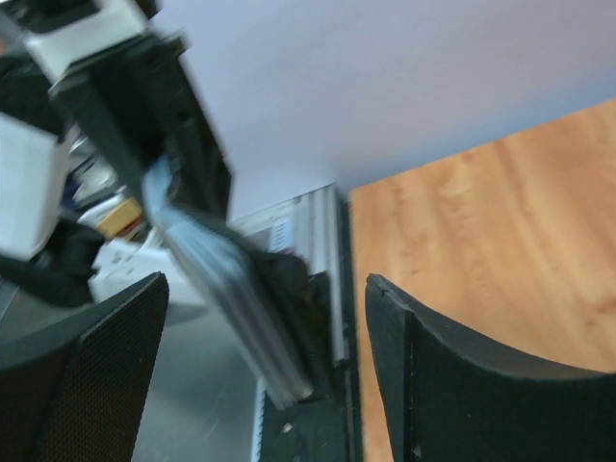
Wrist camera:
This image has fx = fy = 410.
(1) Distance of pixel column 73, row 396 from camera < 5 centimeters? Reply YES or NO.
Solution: NO
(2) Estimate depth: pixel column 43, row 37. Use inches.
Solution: 8.0 inches
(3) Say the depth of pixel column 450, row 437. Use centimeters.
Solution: 7.5 centimeters
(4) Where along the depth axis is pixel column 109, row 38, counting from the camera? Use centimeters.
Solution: 21.2 centimeters
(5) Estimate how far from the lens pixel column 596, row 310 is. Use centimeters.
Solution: 45.7 centimeters
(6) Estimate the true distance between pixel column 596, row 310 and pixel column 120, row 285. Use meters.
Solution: 0.522 meters
